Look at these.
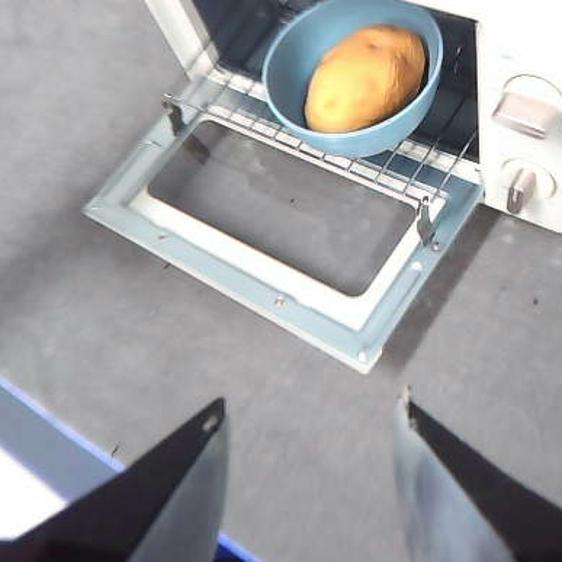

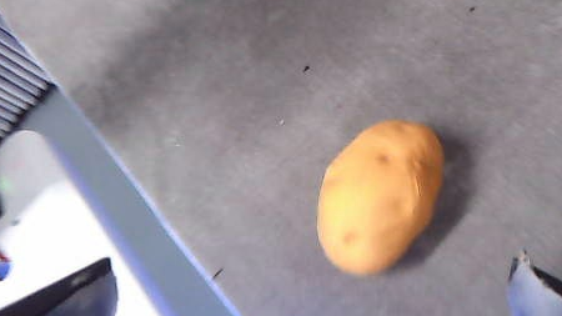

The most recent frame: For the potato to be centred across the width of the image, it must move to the left.
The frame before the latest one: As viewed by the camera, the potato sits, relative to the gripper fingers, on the right.
